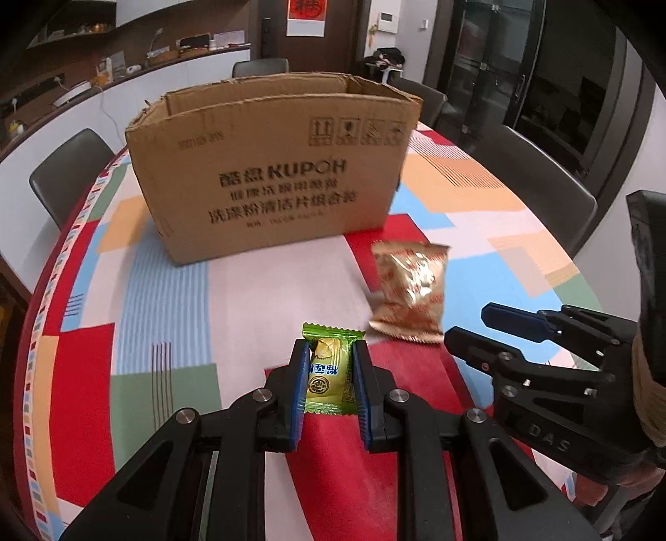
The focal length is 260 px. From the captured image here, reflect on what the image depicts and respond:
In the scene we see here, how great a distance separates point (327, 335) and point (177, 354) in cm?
14.2

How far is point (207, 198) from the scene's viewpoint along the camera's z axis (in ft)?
0.594

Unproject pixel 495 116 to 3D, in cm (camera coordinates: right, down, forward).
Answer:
(100.5, -101.1, 106.3)

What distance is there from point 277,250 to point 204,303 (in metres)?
0.090

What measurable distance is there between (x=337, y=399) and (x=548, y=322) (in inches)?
5.56

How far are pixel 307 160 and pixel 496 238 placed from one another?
28.4cm

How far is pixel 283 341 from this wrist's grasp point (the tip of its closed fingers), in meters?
0.076

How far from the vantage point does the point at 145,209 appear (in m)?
0.288

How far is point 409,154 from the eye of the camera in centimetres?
44.4

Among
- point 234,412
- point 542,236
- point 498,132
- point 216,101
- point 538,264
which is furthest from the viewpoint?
point 498,132

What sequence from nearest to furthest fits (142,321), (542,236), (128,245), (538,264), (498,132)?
(142,321)
(128,245)
(538,264)
(542,236)
(498,132)

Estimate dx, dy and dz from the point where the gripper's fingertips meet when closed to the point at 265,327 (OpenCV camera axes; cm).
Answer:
(-5.3, 0.1, 7.1)

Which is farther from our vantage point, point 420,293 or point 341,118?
point 420,293

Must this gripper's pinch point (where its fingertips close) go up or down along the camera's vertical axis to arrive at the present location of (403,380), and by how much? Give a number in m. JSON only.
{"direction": "down", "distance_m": 0.041}

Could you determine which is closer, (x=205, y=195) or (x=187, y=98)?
(x=205, y=195)

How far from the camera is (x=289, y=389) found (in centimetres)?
7.8

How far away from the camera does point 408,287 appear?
0.625ft

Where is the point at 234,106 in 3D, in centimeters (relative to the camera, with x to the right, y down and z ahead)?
(-6.3, -11.6, 13.0)

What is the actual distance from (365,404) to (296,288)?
164 millimetres

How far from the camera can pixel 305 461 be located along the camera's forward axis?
14.1cm

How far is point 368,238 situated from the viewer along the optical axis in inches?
10.81

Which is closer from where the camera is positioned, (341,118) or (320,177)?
(341,118)

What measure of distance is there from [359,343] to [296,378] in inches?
1.48

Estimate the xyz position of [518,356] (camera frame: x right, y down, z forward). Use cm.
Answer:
(9.7, 3.8, 10.2)

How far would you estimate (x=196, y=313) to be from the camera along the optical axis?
0.662 ft

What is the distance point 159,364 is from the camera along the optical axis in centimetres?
16.9

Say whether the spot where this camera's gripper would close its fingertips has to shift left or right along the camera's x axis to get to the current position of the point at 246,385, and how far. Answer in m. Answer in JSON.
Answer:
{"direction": "left", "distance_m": 0.062}
